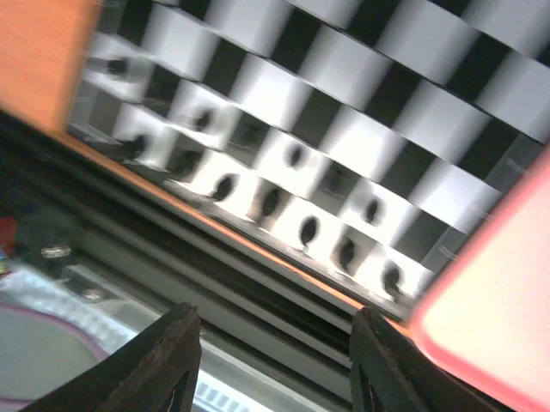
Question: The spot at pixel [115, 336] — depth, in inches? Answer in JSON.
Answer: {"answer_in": 11.9}

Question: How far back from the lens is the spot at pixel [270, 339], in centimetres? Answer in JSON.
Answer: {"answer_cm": 27.4}

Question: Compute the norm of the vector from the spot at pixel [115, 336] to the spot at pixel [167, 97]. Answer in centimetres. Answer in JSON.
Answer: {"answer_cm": 22.2}

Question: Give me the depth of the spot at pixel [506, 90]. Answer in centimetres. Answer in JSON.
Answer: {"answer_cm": 18.0}

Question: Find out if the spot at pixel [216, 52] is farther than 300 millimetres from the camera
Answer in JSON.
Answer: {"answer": false}

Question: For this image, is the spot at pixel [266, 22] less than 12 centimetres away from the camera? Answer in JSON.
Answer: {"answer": false}

